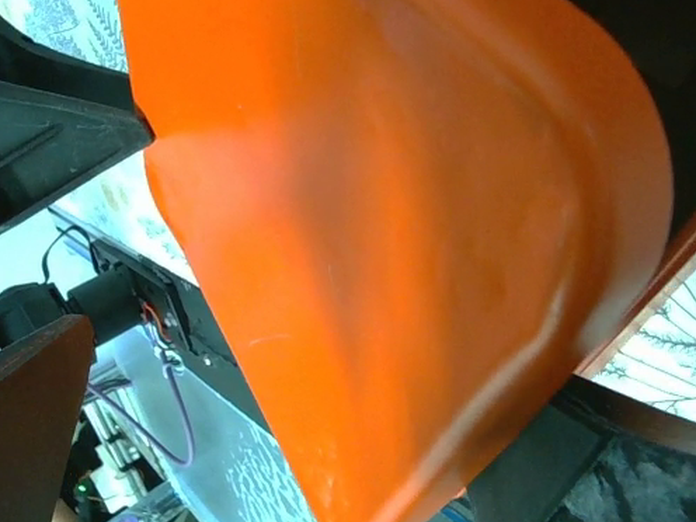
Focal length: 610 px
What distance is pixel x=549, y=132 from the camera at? In camera coordinates, pixel x=549, y=132 has a depth of 8.0 centimeters.
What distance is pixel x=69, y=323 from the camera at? In camera coordinates, pixel x=69, y=323 has a depth of 12.9 centimeters.
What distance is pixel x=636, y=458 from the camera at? In camera coordinates, pixel x=636, y=458 has a depth of 7.5 centimeters.
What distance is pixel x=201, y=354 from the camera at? In camera coordinates, pixel x=201, y=354 has a depth of 53.1 centimeters.
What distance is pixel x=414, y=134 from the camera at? In camera coordinates, pixel x=414, y=134 has a depth of 10.4 centimeters.
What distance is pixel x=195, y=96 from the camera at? In camera coordinates, pixel x=195, y=96 has a depth of 18.5 centimeters.
